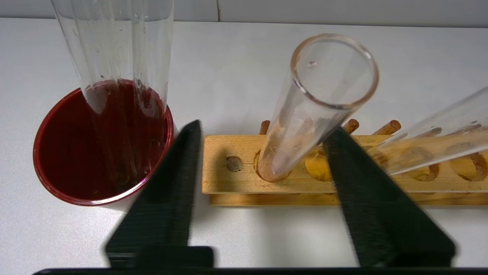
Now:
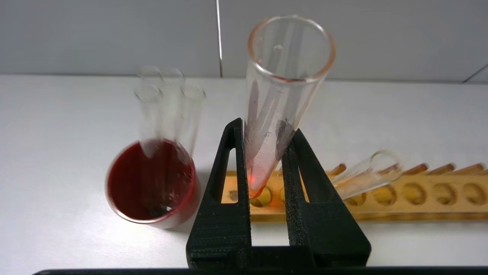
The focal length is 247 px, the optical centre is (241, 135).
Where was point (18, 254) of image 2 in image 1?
out of view
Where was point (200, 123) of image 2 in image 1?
[190, 77]
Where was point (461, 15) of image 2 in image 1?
out of view
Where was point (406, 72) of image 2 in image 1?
[467, 9]
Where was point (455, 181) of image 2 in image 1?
out of view
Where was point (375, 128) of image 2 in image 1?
[422, 84]
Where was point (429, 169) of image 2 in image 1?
out of view
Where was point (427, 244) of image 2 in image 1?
out of view
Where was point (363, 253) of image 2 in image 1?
on the gripper
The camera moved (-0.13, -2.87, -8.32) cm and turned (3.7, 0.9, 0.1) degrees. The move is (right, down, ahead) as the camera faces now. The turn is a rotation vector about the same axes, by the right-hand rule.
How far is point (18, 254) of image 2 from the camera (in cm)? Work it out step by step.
Match in image 1: out of view, so can't triangulate
Depth by eye ≈ 27.6 cm
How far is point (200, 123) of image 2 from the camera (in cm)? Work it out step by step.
Match in image 1: (190, 77)
Lens distortion: small
Corrected for the turn = (190, 77) rotated by (-3.7, -0.9, -0.1) degrees = (187, 94)
Parallax in y = 94 − 123 = -29 px
Pixels from centre = 94 − 135 = -41 px
Depth = (focal length × move down − pixels from centre × move ahead) / parallax = (247 × (-2.87) − (-41) × (-8.32)) / (-29) = (-708.89 − 341.12) / (-29) = -1050.01 / (-29) = 36.2 cm
